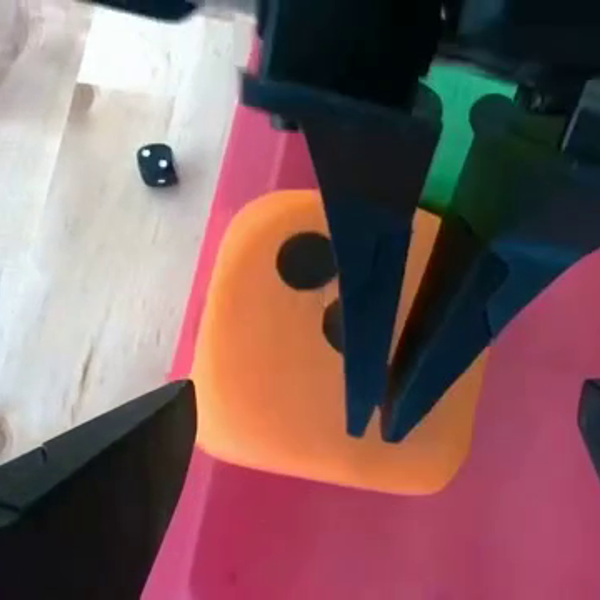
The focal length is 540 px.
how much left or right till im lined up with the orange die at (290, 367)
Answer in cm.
2.4cm to the left
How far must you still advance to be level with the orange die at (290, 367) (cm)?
approximately 3.1cm
